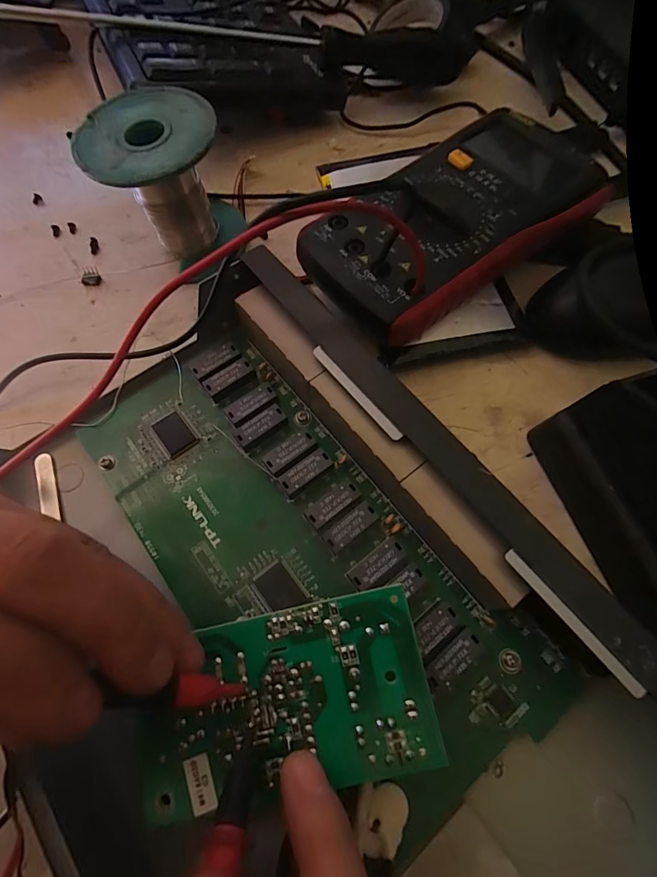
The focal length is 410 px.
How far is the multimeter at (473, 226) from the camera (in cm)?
22.7
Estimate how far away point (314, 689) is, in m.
0.123
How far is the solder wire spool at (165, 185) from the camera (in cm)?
22.7
